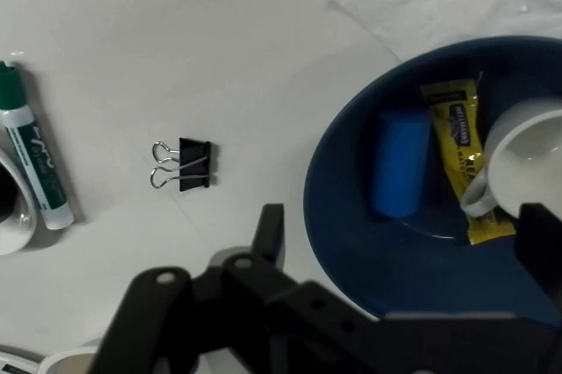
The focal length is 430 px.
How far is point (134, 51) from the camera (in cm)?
25.6
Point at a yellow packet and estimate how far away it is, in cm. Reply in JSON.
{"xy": [451, 99], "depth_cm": 23.8}
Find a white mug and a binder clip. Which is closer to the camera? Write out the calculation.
White mug: pixel (559, 148), depth ≈ 20.9 cm
Binder clip: pixel (193, 160), depth ≈ 28.0 cm
Comparison: 20.9 < 28.0
Closer to the camera: white mug
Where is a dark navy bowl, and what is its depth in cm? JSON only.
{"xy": [401, 263], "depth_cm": 26.2}
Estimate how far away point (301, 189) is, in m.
0.292
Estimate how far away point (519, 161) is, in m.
0.215
